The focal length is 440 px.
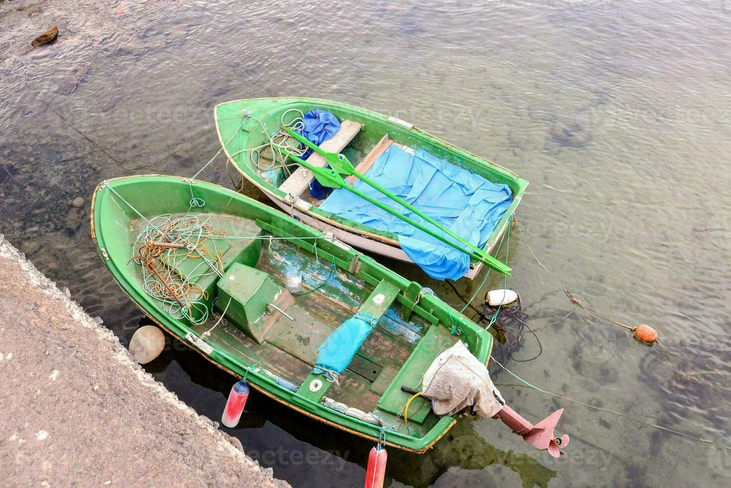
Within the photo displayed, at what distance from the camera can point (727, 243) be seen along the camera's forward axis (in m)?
10.4

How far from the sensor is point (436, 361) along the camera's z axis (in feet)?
22.4

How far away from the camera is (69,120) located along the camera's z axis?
13.6 meters

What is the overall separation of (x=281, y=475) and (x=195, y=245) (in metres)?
4.56

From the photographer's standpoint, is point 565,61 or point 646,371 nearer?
point 646,371

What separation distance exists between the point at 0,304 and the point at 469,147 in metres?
11.0

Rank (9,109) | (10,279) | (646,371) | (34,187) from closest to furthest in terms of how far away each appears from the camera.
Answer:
1. (10,279)
2. (646,371)
3. (34,187)
4. (9,109)

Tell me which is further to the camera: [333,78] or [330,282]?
[333,78]

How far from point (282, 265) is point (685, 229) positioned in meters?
9.69

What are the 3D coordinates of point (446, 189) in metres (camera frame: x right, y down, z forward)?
(1.80, -1.20, 9.71)

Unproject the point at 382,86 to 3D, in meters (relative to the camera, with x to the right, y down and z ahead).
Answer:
(0.55, -5.14, 14.39)

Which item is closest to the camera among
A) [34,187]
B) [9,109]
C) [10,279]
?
[10,279]

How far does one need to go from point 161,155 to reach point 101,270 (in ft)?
13.2

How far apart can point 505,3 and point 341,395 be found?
16174 mm

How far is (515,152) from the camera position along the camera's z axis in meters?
12.4

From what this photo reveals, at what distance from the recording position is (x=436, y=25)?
16188 millimetres

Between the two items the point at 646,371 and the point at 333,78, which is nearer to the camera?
the point at 646,371

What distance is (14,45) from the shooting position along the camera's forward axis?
16.1m

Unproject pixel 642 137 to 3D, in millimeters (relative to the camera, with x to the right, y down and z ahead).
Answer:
(7951, -3045, 12586)

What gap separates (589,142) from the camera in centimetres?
1252

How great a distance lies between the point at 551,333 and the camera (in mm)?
9211

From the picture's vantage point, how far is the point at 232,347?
27.4ft

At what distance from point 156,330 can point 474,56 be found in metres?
13.0
